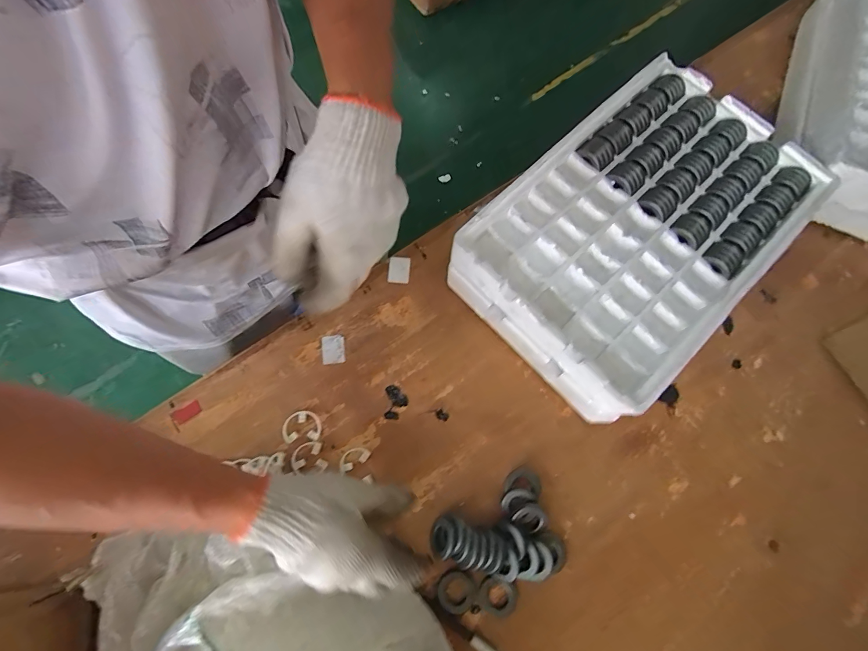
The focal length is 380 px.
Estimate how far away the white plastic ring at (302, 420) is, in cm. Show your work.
Opposite edges: (281, 428), (322, 427)
Real size ≈ 5.4 cm
Size in pixels = √((322 - 281)² + (428 - 427)²) = 41 px
Distance from the camera = focal length × real size / size in pixels = 380 × 5.4 / 41 = 50.0 cm
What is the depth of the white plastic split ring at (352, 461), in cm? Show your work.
Opposite edges: (339, 470), (370, 451)
Real size ≈ 4.7 cm
Size in pixels = √((370 - 339)² + (470 - 451)²) = 36 px
Distance from the camera = focal length × real size / size in pixels = 380 × 4.7 / 36 = 49.6 cm
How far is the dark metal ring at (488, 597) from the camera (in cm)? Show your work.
Opposite edges: (497, 577), (497, 616)
Real size ≈ 4.6 cm
Size in pixels = 616 - 577 = 39 px
Distance from the camera = focal length × real size / size in pixels = 380 × 4.6 / 39 = 44.8 cm
